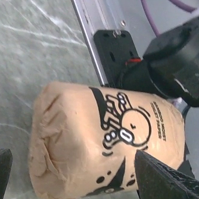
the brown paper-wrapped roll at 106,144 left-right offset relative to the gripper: Right by 1.8 centimetres
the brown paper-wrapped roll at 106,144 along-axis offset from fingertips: 2.8 centimetres
